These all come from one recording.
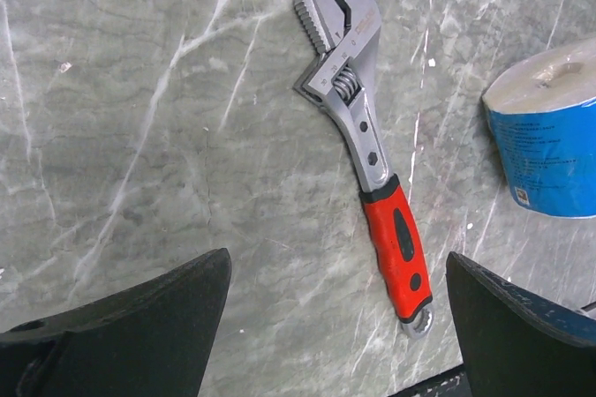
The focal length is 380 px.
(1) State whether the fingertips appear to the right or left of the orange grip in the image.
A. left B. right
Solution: A. left
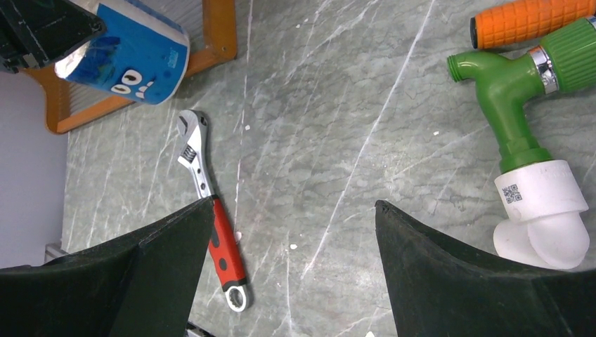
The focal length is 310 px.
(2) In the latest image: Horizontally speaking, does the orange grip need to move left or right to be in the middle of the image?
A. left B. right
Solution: A. left
